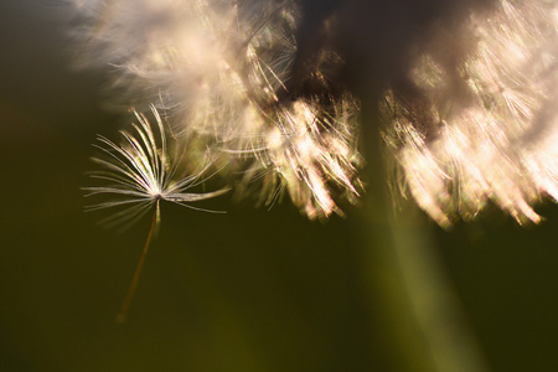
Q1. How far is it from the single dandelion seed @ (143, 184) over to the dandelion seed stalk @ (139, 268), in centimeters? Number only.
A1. 0.6

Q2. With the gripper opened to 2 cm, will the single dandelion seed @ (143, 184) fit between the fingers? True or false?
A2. True.

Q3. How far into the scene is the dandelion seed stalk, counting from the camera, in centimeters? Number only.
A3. 3.5

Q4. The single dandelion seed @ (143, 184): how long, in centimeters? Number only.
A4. 1.3

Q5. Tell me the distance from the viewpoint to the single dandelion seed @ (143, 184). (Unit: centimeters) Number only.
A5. 3.3

